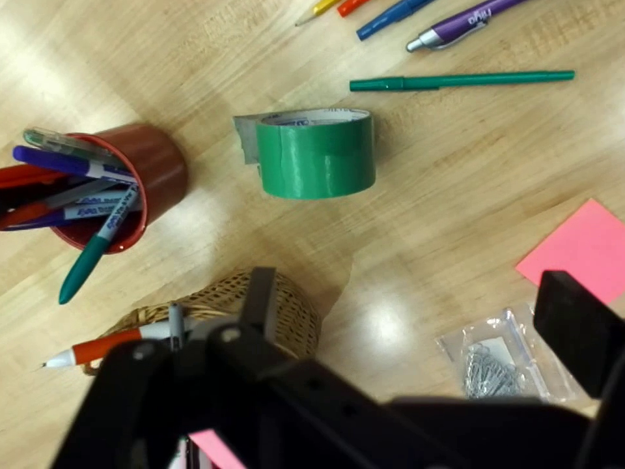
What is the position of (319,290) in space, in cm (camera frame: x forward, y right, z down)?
(43.3, 0.6, 5.1)

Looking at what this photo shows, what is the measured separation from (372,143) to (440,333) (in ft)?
0.652

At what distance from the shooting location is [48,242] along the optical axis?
18.31 inches

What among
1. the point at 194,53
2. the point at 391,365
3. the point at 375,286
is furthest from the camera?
the point at 391,365

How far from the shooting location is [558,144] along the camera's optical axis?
1.139ft

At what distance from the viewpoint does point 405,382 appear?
45.6 centimetres

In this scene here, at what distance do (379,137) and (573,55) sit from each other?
14.3 cm

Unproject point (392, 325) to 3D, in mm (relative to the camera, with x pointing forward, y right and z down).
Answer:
(433, 73, 83)

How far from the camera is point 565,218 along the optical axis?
1.202 ft

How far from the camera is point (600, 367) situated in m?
0.125

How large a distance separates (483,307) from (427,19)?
23.6 cm

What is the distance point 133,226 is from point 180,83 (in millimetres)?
120

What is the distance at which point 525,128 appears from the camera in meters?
0.347

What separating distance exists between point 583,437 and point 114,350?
3.71 inches

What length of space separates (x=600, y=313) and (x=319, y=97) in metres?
0.281

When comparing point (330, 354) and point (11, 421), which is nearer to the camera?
point (330, 354)

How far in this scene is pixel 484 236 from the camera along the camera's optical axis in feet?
1.263

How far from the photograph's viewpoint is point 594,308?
12.8cm

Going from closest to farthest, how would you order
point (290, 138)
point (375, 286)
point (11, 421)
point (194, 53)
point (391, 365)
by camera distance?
1. point (290, 138)
2. point (194, 53)
3. point (375, 286)
4. point (391, 365)
5. point (11, 421)

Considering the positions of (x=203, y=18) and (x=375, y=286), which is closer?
(x=203, y=18)

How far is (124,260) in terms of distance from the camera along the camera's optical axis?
459mm

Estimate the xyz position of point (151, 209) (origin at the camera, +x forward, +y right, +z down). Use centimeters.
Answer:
(35.0, -11.7, -1.8)

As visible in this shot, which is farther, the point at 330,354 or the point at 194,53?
the point at 330,354
